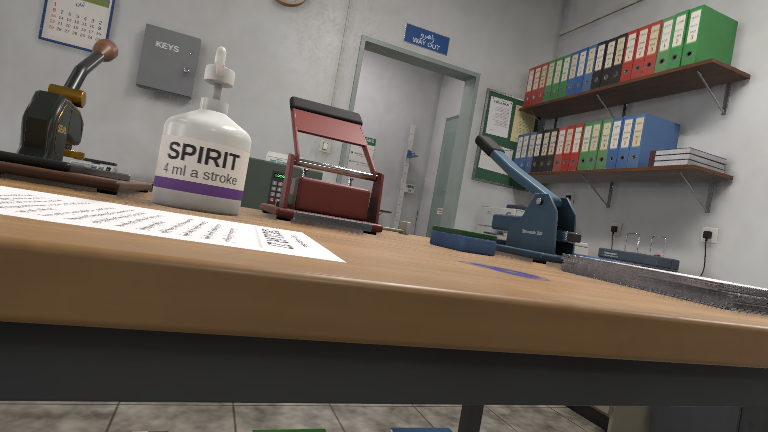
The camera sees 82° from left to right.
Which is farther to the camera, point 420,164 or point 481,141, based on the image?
point 420,164

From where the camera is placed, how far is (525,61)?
144.01 inches

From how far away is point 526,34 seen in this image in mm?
3646

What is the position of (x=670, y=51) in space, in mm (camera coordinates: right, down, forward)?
(1578, -906, 2453)

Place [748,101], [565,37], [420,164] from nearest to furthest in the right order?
[748,101] → [565,37] → [420,164]

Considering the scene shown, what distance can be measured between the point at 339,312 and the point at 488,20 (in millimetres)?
3767

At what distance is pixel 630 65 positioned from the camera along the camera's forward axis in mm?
2688

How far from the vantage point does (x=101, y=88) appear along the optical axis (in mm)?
2600

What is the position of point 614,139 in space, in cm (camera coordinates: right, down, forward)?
(140.2, -46.5, 270.8)

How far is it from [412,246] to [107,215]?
1.160ft

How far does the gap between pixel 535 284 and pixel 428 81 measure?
562.7 cm

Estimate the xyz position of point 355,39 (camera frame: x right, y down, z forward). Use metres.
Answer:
(-0.200, -1.241, 3.131)

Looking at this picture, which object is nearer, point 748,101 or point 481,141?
point 481,141

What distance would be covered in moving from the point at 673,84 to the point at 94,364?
10.131ft

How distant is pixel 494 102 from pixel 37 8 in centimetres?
301.9

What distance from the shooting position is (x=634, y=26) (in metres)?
3.075

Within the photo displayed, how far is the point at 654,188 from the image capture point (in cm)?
273.7

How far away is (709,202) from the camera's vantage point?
94.94 inches

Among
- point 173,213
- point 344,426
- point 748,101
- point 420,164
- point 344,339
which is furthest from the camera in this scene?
point 420,164

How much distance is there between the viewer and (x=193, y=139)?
49.3 cm

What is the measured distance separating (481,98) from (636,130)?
1251 mm

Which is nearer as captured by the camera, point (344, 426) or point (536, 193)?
point (536, 193)

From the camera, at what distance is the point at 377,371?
0.261 metres
